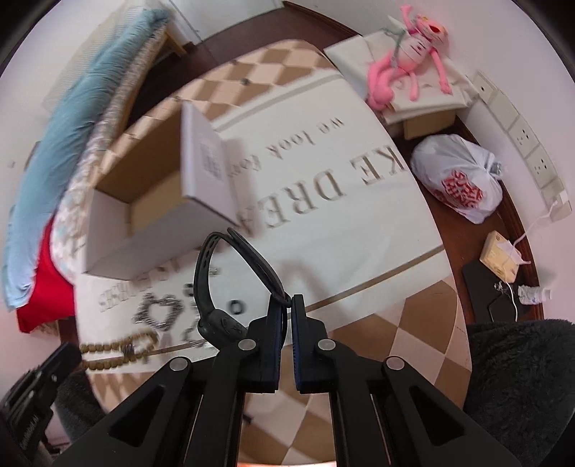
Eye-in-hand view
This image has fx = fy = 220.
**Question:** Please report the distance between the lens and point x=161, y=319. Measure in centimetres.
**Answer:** 21 cm.

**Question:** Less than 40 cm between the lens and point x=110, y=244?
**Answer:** Yes.

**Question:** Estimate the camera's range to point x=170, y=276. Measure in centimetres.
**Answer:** 21 cm.

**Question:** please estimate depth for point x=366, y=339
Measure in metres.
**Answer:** 0.15 m.

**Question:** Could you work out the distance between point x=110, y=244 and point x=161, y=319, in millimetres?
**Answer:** 118 mm.

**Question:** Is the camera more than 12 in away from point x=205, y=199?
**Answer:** No.

